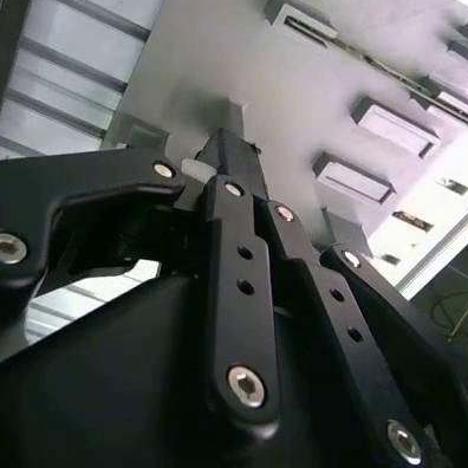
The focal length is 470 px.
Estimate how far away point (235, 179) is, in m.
0.135
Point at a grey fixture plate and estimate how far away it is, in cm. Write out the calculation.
Position in the image: (213, 51)
Edges: (164, 6), (452, 141)
Apparent size = √((452 − 164)² + (141 − 6)²) = 318 px
Actual size ≈ 21.4 cm
Depth = focal length × actual size ÷ apparent size = 470 × 21.4 ÷ 318 = 31.6 cm
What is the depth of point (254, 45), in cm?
29.2
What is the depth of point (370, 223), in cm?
36.1
